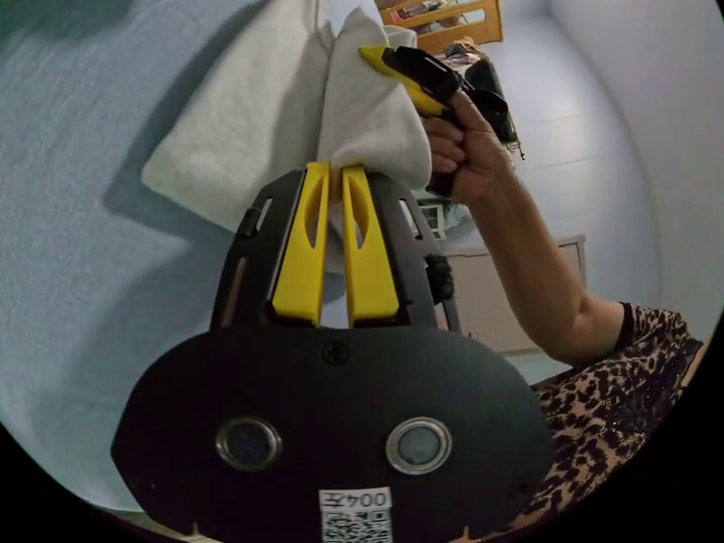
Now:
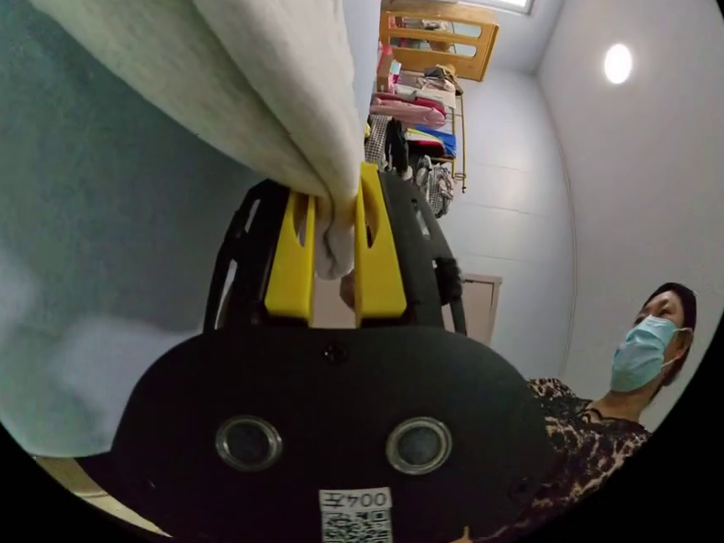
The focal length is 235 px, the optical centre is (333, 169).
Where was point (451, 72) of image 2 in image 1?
[470, 43]
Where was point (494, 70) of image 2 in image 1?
[510, 24]
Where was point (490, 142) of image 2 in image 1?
[532, 98]
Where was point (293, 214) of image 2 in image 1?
moved
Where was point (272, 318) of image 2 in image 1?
on the gripper
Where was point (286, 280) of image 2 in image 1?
moved
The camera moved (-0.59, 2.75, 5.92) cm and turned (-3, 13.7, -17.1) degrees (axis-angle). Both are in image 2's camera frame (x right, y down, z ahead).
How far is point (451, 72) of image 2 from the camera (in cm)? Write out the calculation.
In image 1: (470, 43)
Lens distortion: too large to triangulate
Estimated depth ≈ 256.1 cm
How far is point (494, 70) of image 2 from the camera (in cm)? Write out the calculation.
In image 1: (510, 24)
Lens distortion: too large to triangulate
Estimated depth ≈ 294.2 cm
